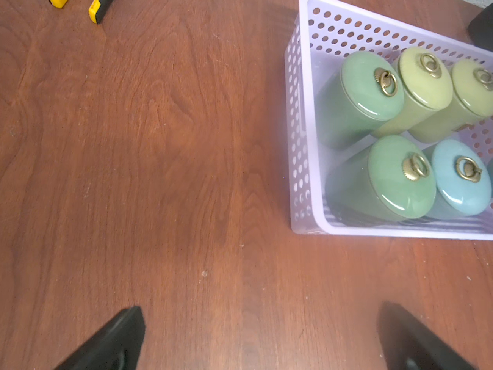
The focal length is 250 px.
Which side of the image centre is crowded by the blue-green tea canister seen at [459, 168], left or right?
Right
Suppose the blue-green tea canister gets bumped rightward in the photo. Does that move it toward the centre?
No
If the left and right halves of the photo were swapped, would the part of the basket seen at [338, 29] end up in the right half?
No
